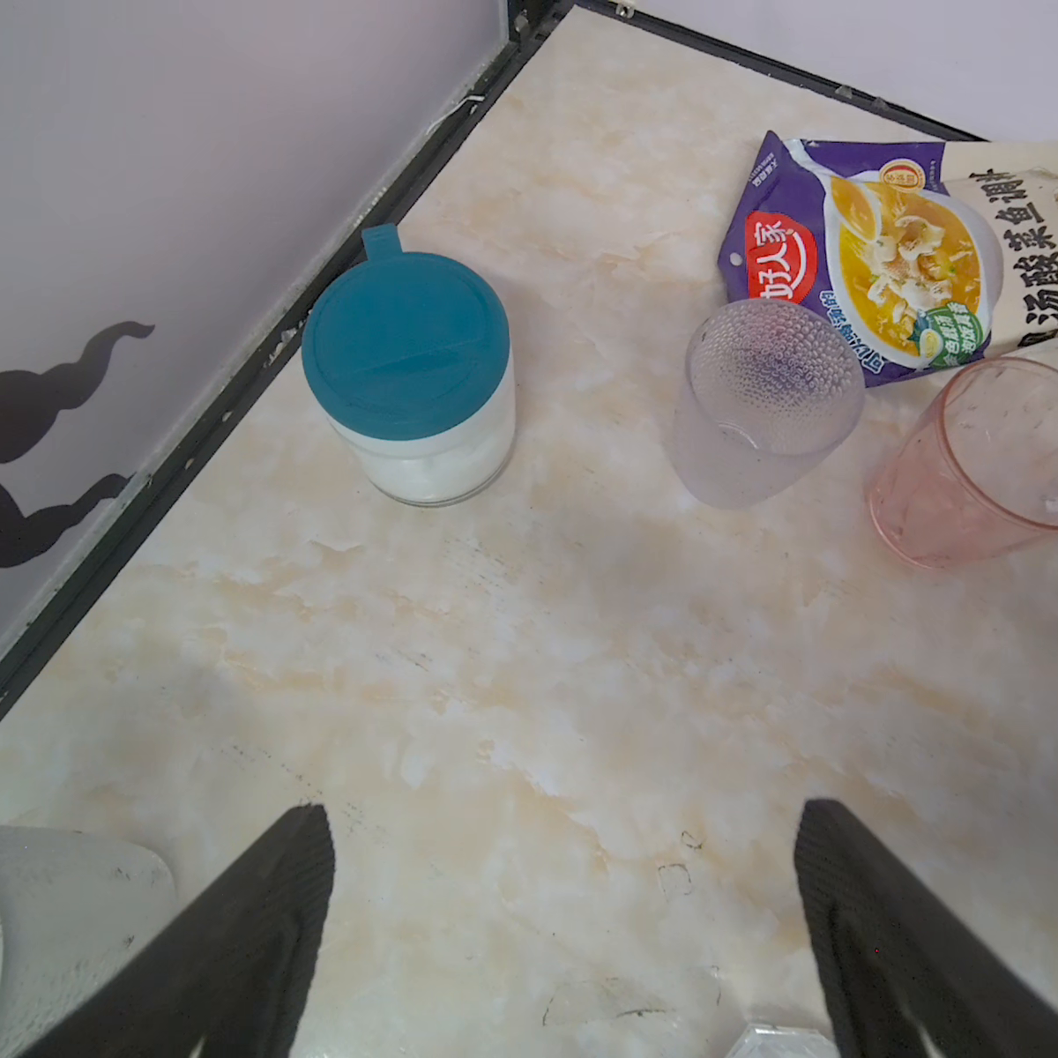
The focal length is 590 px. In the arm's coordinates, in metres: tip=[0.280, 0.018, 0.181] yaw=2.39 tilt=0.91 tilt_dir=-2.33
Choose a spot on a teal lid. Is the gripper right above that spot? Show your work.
Teal lid: pixel (405, 343)
Spot straight below the gripper: (549, 817)
Gap right in the picture ≈ -0.058 m
Gap up in the picture ≈ 0.163 m
Picture right, in the arm's axes = (cos(yaw), sin(yaw)) = (cos(2.39), sin(2.39)) = (-0.731, 0.683)
Picture up, in the arm's axes = (-sin(yaw), cos(yaw)) = (-0.683, -0.731)
Move = gap right * picture right + gap up * picture up = -0.058 * (-0.731, 0.683) + 0.163 * (-0.683, -0.731) = (-0.069, -0.159) m
New position = tip + move = (0.280, 0.018) + (-0.069, -0.159) = (0.211, -0.141) m
Length of the move = sqrt((-0.069)^2 + (-0.159)^2) = 0.173 m
Lined up (within 0.02 m)? 0.173 >= 0.02, so no
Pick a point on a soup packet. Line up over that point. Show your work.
Soup packet: pixel (957, 251)
Spot straight below the gripper: (549, 817)
Gap right in the picture ≈ 0.240 m
Gap up in the picture ≈ 0.275 m
Picture right, in the arm's axes = (cos(yaw), sin(yaw)) = (cos(2.39), sin(2.39)) = (-0.731, 0.683)
Picture up, in the arm's axes = (-sin(yaw), cos(yaw)) = (-0.683, -0.731)
Move = gap right * picture right + gap up * picture up = 0.240 * (-0.731, 0.683) + 0.275 * (-0.683, -0.731) = (-0.363, -0.037) m
New position = tip + move = (0.280, 0.018) + (-0.363, -0.037) = (-0.083, -0.019) m
Length of the move = sqrt((-0.363)^2 + (-0.037)^2) = 0.365 m
Lined up to begin with (within 0.02 m)? 0.365 >= 0.02, so no
